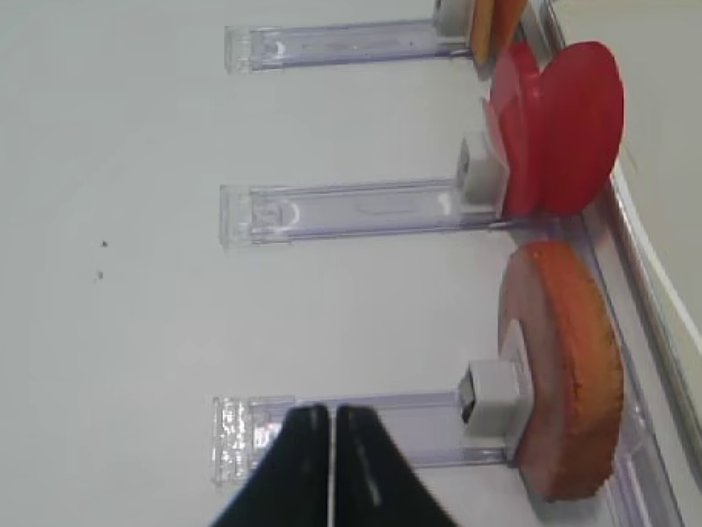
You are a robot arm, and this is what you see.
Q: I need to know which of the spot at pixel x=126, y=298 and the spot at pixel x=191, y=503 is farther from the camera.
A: spot at pixel x=126, y=298
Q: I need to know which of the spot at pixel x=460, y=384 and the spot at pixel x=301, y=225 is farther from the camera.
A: spot at pixel x=301, y=225
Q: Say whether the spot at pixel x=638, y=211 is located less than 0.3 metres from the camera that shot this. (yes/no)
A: no
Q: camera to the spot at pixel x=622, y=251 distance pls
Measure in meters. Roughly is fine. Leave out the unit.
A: 0.37
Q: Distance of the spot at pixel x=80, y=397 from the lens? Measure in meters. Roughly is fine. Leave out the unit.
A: 0.35
